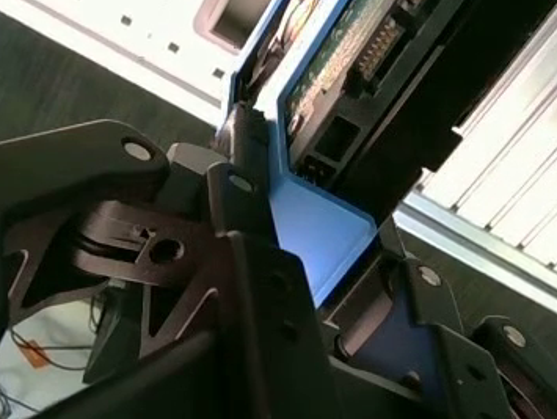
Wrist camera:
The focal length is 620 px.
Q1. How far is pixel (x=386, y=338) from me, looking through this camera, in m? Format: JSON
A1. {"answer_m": 0.118}

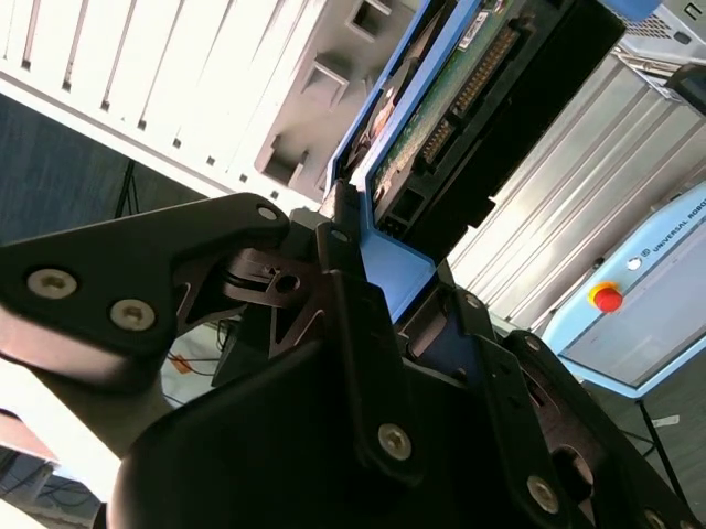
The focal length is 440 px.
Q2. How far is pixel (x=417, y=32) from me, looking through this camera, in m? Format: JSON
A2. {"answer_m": 0.206}

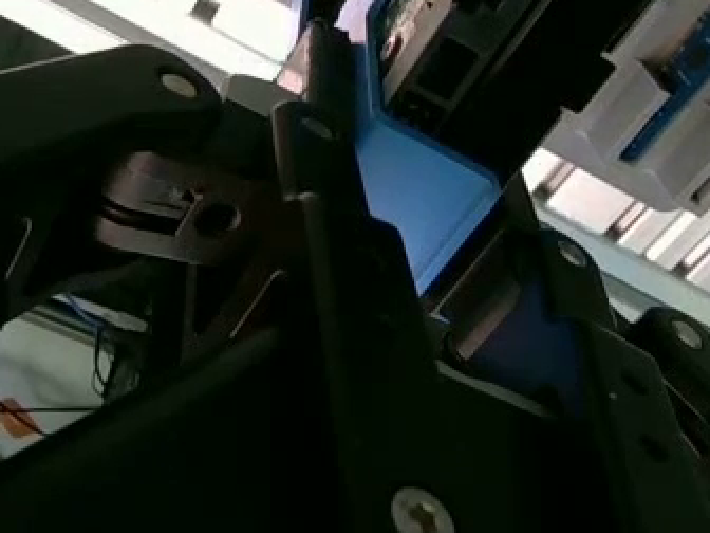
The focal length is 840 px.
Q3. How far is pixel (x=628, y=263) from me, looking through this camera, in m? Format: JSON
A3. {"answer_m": 0.376}

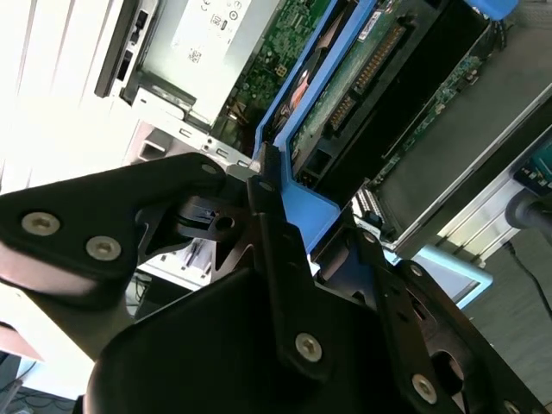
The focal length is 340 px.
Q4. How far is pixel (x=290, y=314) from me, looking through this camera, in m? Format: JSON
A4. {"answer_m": 0.069}

